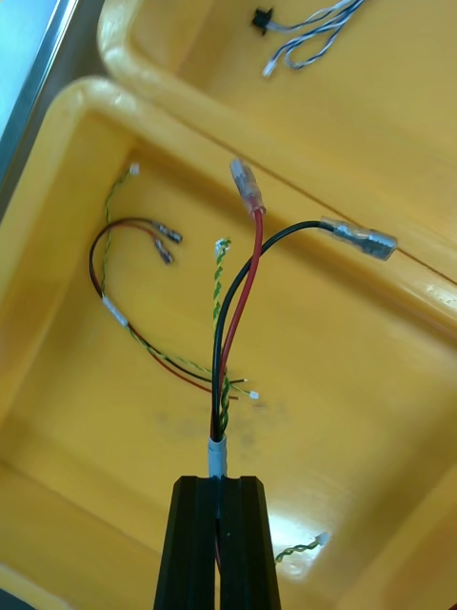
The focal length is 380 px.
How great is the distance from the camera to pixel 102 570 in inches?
10.68

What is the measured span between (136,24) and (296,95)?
101mm

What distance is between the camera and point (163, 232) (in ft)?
0.819

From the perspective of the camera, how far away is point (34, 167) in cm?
18.8

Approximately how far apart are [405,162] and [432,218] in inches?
1.53

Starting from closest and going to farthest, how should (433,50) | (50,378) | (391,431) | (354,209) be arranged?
(354,209) → (433,50) → (391,431) → (50,378)

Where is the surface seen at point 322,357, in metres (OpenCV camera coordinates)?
(0.069, 0.036, 0.256)

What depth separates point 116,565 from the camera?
0.279 meters

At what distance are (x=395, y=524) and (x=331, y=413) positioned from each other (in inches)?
4.00

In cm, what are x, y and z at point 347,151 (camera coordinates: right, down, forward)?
(7.8, -9.4, 23.0)

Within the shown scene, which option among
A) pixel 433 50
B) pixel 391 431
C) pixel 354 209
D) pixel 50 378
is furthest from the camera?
pixel 50 378

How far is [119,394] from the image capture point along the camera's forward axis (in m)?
0.278

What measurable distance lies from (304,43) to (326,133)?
5.3 centimetres

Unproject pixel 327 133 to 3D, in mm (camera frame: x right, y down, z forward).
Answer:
(66, -105, 229)

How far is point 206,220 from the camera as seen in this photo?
247 mm

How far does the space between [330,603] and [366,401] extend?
0.565ft

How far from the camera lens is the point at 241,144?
0.177 meters

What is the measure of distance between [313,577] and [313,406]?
144 millimetres

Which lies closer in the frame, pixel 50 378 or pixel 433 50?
pixel 433 50

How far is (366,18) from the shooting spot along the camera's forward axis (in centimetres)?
21.5

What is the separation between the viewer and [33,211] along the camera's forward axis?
0.193 meters

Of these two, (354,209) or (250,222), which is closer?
(354,209)
